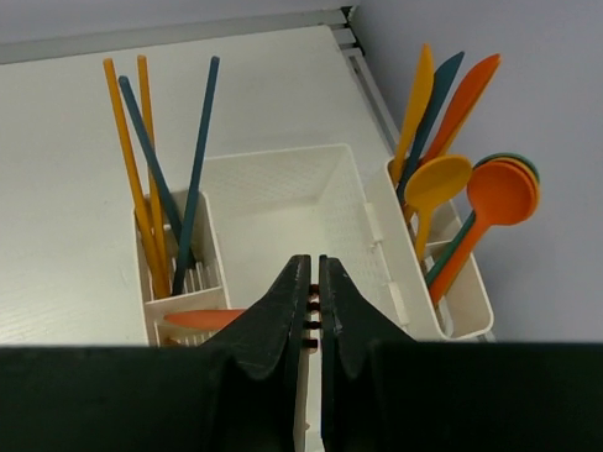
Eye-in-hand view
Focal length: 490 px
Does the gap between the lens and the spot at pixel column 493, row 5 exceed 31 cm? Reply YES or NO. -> YES
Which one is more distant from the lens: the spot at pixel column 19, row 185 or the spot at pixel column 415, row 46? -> spot at pixel column 415, row 46
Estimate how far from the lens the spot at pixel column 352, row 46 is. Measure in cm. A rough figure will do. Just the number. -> 56
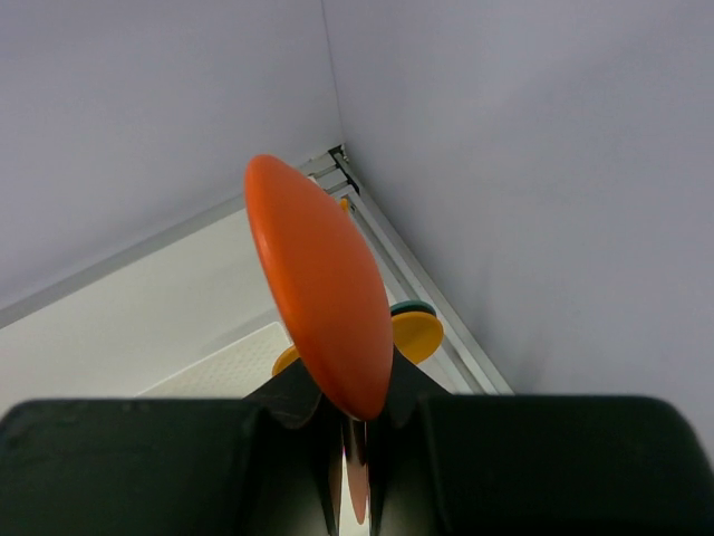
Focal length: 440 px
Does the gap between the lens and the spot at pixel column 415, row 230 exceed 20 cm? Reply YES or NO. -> YES
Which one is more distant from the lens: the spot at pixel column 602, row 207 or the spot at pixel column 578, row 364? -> spot at pixel column 578, row 364
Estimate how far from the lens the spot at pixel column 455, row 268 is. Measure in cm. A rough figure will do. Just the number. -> 41
